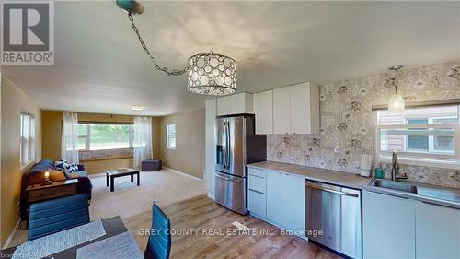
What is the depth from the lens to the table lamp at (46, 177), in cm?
328.1
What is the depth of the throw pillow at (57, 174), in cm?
347.1
